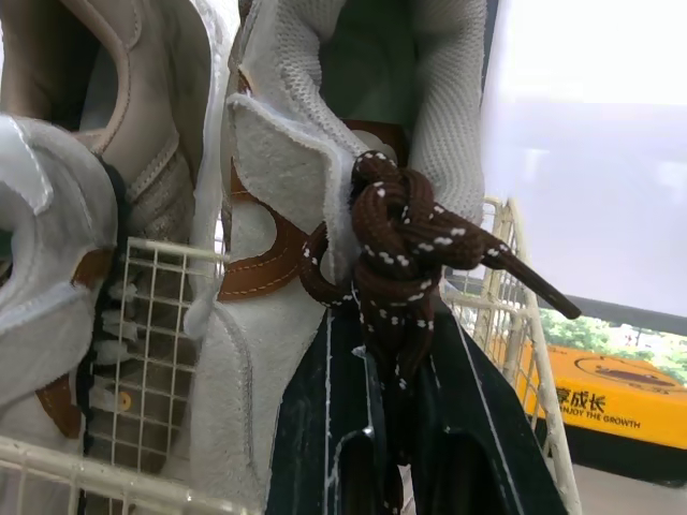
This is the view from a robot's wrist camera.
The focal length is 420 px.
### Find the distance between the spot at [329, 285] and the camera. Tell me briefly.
It's roughly 8.4 cm from the lens.

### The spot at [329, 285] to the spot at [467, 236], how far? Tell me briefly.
Straight line: 3.1 cm.

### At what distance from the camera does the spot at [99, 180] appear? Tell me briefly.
14.4 cm from the camera.

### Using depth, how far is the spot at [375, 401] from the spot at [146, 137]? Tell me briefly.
Roughly 14.8 cm.

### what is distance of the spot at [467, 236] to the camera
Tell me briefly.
Estimated at 6.5 cm.

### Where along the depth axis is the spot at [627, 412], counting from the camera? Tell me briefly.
The depth is 33.1 cm.

